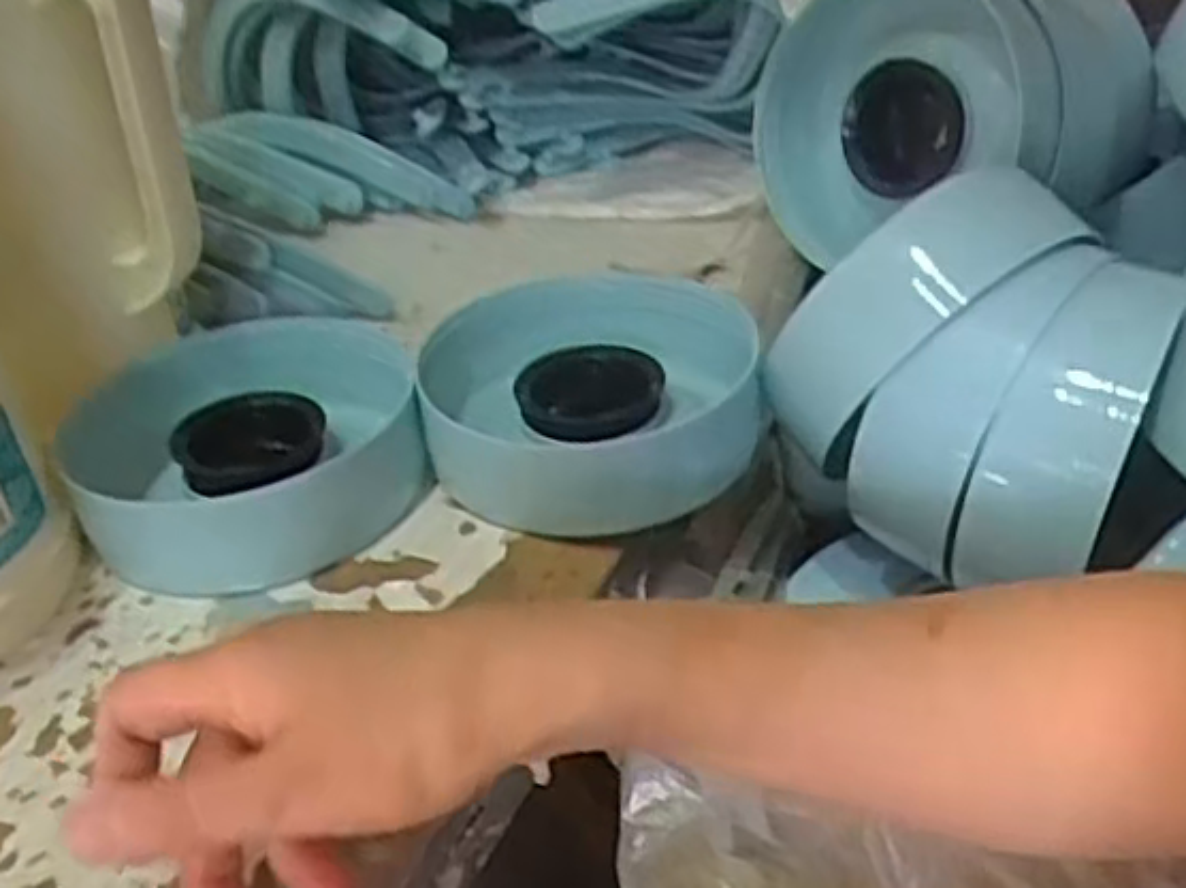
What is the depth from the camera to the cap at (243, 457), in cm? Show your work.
Edge pixels: (58, 457), (429, 457)
Actual size parallel to the image plane ≈ 17.3 cm
Apparent size = 429 − 58 = 371 px
Focal length ≈ 1270 px
Distance from the camera = focal length × actual size ÷ apparent size = 1270 × 17.3 ÷ 371 = 59.2 cm
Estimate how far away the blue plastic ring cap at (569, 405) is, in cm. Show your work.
Edge pixels: (419, 405), (763, 405)
Actual size parallel to the image plane ≈ 15.9 cm
Apparent size = 763 − 419 = 344 px
Distance from the camera = focal length × actual size ÷ apparent size = 1270 × 15.9 ÷ 344 = 58.7 cm
